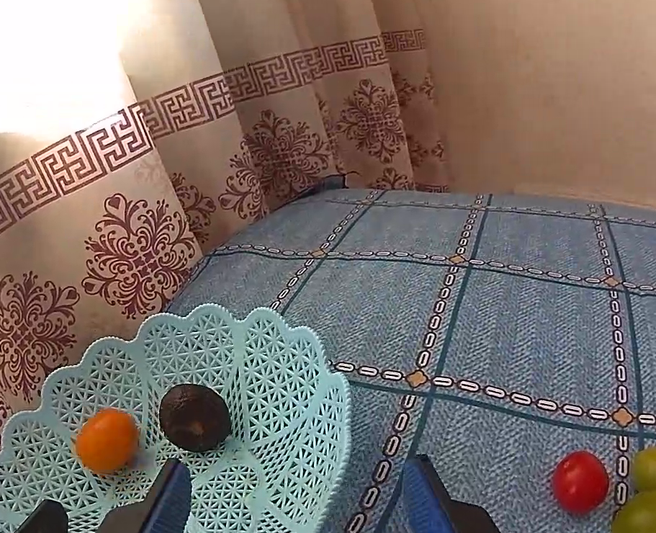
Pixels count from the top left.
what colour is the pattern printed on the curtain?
The curtain's pattern is dark red or maroon.
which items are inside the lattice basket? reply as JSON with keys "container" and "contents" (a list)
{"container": "lattice basket", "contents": ["orange round fruit", "dark brown round fruit"]}
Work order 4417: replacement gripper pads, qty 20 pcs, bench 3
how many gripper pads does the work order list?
20 pcs
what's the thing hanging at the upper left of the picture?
It's a beige patterned curtain.
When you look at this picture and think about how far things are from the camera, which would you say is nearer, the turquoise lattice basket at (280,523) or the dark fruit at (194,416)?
the turquoise lattice basket
